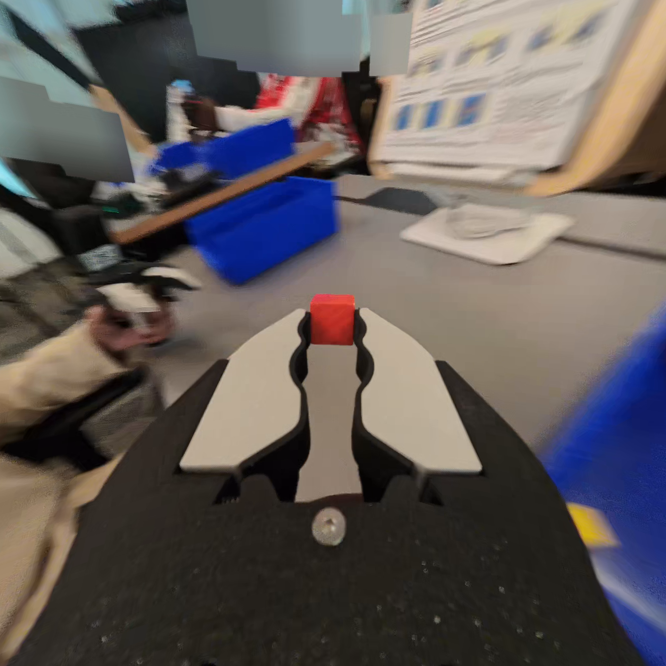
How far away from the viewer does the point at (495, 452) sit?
66 mm from the camera.

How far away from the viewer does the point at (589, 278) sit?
358 mm from the camera.

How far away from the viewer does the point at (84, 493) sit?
380 mm from the camera.

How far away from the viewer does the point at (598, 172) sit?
278 mm from the camera.

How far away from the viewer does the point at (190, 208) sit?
793 mm from the camera.

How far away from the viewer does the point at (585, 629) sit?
41 mm from the camera.

